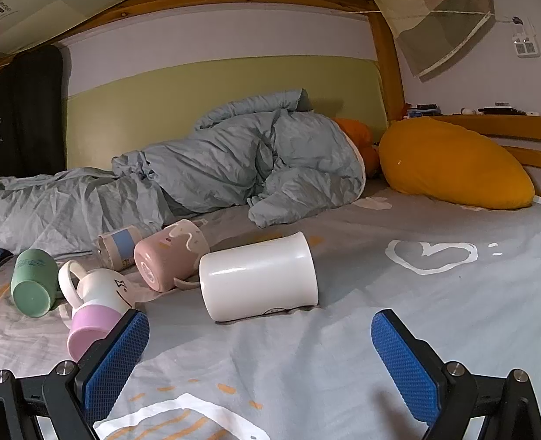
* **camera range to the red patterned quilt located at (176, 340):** Not in view.
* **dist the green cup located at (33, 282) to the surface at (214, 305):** 0.292 meters.
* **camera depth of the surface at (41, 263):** 0.308 meters.
